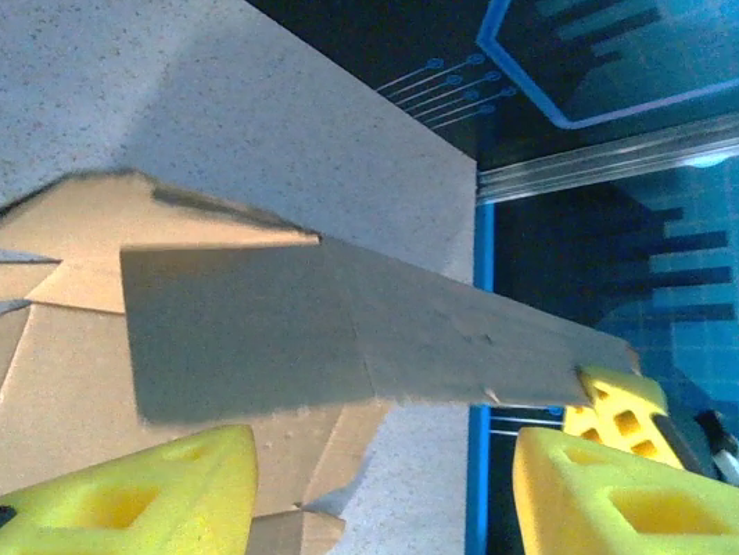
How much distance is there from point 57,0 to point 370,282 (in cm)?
36.0

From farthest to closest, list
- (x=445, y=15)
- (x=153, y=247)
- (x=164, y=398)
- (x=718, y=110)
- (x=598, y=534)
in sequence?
1. (x=718, y=110)
2. (x=445, y=15)
3. (x=153, y=247)
4. (x=164, y=398)
5. (x=598, y=534)

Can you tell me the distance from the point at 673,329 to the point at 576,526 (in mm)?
658

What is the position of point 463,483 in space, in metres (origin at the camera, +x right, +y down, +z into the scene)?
(0.120, 0.260, 0.689)

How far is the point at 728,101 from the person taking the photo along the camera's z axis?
58.5cm

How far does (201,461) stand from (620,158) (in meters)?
0.73

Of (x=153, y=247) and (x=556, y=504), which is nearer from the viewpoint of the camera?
(x=556, y=504)

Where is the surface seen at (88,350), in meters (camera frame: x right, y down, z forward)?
(-0.181, 0.047, 0.349)

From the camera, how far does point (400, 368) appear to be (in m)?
0.14

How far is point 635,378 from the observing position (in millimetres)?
243

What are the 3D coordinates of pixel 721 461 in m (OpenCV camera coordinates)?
(0.171, 0.089, 0.259)

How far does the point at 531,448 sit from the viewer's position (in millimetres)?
83

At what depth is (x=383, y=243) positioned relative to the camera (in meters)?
0.61

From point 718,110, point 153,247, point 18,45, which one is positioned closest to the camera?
point 153,247

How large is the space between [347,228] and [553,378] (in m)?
0.38

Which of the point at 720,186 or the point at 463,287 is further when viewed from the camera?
the point at 720,186

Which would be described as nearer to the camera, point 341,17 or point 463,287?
point 463,287

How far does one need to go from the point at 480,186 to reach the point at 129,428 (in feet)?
1.99

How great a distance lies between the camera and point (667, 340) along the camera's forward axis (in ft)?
2.08

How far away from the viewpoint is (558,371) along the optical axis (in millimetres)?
223

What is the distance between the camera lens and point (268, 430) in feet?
1.45

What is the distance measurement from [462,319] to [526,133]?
0.58 m

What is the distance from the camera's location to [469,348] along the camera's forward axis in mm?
177
